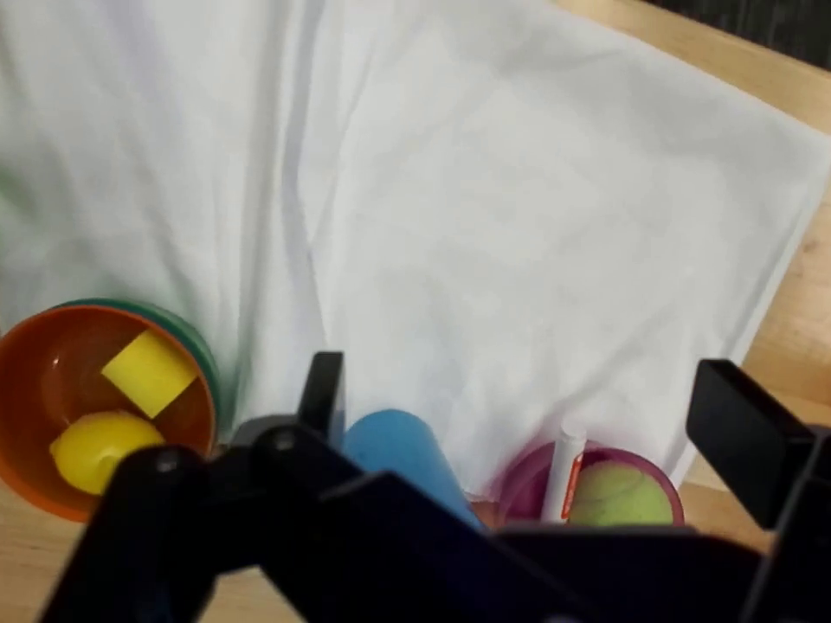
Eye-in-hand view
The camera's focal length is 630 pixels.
From the lens, the yellow-green ball is about 39 centimetres away.
For the white marker versus the orange bowl at (37, 373), closer to the camera is the orange bowl.
Between the lemon and the pink bowl at (525, 492), the one closer to the camera is the lemon.
The breadth of the yellow block is about 4 centimetres.
